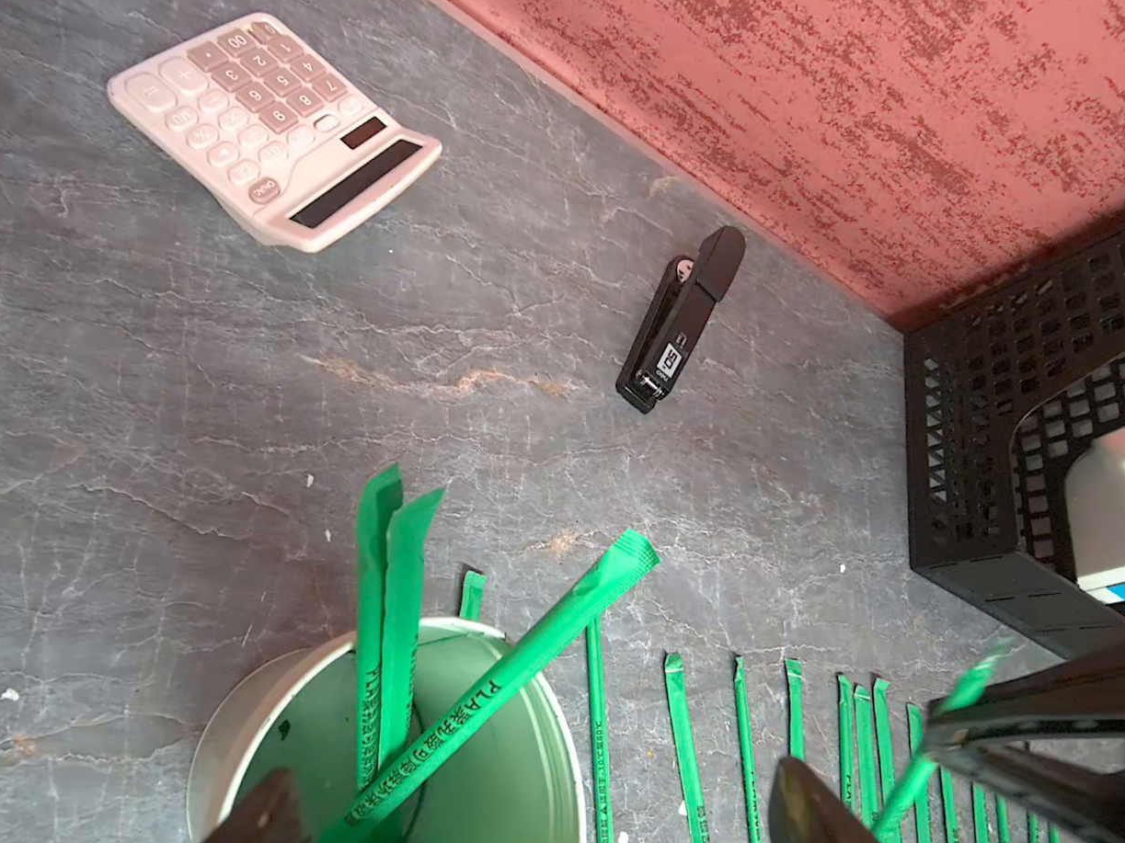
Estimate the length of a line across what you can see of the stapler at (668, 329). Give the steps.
Actual size ~ 15.0 cm
Edge pixels: (628, 402), (726, 226)
Size in pixels = sqrt((726 - 628)**2 + (402 - 226)**2) = 201 px
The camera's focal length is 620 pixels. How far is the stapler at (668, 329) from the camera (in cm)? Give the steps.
Distance from the camera = focal length * actual size / size in pixels = 620 * 15.0 / 201 = 46.3 cm
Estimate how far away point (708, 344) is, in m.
0.52
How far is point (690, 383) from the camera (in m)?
0.49
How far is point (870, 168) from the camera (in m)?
0.56
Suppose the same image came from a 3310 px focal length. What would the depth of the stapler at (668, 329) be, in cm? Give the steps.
Distance from the camera = focal length * actual size / size in pixels = 3310 * 15.0 / 201 = 247.0 cm
